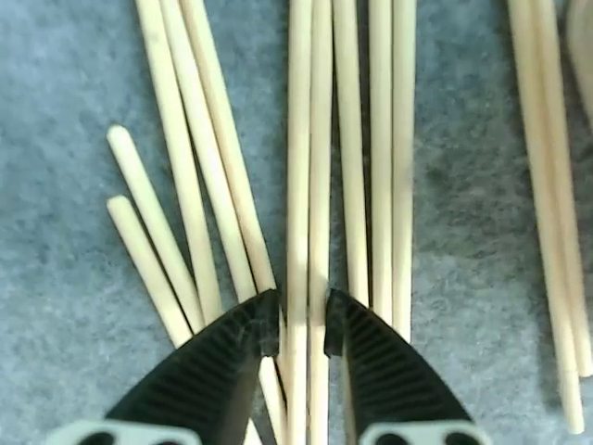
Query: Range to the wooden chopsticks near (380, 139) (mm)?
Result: about 114 mm
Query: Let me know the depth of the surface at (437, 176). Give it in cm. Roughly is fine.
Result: about 12 cm
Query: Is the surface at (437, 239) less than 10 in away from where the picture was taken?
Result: yes
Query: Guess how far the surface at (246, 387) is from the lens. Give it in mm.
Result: about 98 mm
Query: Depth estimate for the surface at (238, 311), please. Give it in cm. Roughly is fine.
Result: about 11 cm
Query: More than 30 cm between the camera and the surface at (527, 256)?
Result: no
